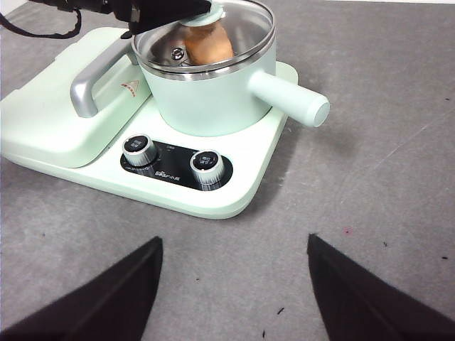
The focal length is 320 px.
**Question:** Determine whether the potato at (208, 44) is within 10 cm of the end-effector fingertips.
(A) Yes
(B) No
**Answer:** B

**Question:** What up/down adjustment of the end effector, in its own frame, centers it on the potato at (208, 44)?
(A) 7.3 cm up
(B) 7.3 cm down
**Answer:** A

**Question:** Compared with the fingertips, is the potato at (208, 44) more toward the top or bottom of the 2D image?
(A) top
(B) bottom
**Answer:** A

